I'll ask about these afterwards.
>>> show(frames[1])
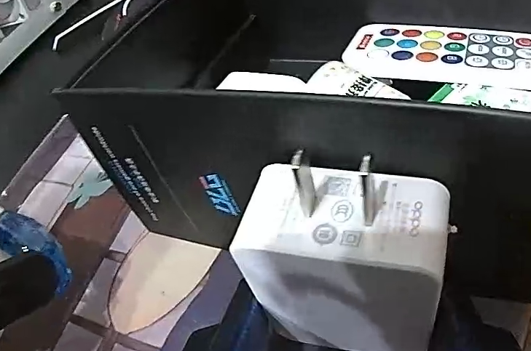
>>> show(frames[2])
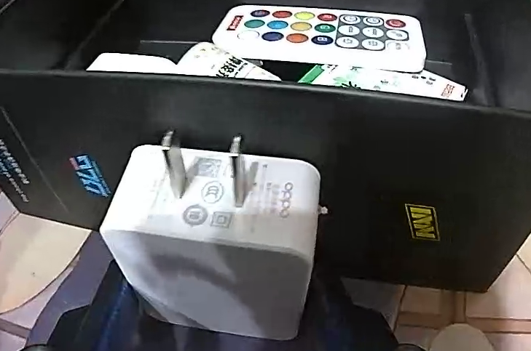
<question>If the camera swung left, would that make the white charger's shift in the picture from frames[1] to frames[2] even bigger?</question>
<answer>no</answer>
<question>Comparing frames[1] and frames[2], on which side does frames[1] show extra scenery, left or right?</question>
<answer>left</answer>
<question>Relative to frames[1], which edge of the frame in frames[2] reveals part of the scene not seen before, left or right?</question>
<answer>right</answer>
